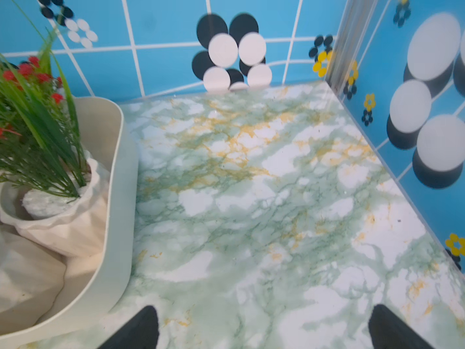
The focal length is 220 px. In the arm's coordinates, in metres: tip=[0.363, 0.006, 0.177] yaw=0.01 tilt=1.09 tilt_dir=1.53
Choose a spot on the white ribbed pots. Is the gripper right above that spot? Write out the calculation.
White ribbed pots: at (68, 218)
Going straight down, the gripper lands at: (245, 343)
Offset right in the picture ≈ -0.168 m
Offset up in the picture ≈ 0.082 m
Picture right, in the arm's axes = (cos(yaw), sin(yaw)) = (cos(0.01), sin(0.01)) = (1.000, 0.010)
Picture up, in the arm's axes = (-sin(yaw), cos(yaw)) = (-0.010, 1.000)
Move = offset right * picture right + offset up * picture up = -0.168 * (1.000, 0.010) + 0.082 * (-0.010, 1.000) = (-0.169, 0.080) m
Target = tip + move = (0.363, 0.006) + (-0.169, 0.080) = (0.194, 0.086) m
Distance to move = sqrt((-0.169)^2 + 0.080^2) = 0.187 m
Lined up (within 0.02 m)? 0.187 >= 0.02, so no
